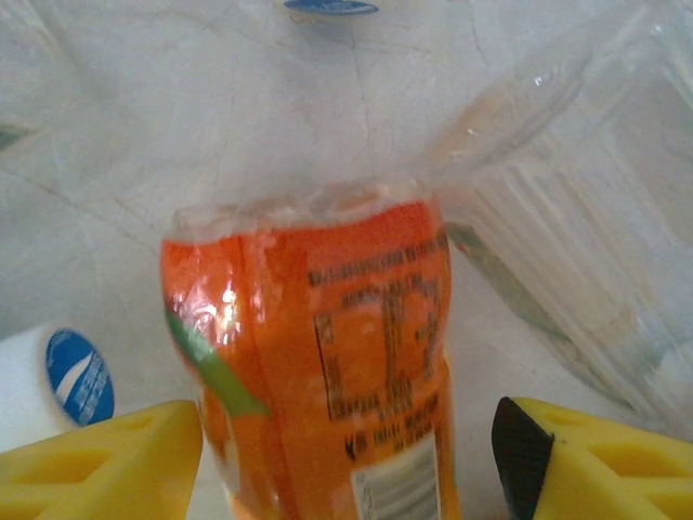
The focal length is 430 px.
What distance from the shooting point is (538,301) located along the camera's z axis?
14.9cm

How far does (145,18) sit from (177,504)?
118 mm

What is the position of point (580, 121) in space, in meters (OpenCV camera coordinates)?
(0.080, -0.046, 0.140)

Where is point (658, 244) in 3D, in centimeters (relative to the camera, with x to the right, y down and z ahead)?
(11.6, -0.6, 15.4)

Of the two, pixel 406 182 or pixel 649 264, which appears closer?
pixel 406 182

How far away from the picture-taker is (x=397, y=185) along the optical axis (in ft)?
0.438

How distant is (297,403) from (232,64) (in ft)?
0.313

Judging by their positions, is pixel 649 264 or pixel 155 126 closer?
pixel 155 126

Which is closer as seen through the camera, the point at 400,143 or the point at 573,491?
the point at 573,491

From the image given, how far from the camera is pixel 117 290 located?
0.124m

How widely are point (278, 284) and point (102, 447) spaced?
0.040m

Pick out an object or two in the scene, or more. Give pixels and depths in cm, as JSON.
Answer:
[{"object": "crushed orange bottle", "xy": [325, 368], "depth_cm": 7.1}]

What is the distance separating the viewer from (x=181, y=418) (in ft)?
0.270

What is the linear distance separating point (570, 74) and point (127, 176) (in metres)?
0.141

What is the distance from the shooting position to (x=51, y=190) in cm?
11.7

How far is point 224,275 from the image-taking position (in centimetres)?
6.9

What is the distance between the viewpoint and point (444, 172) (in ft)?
0.444

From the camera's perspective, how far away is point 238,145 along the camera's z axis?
0.123 meters
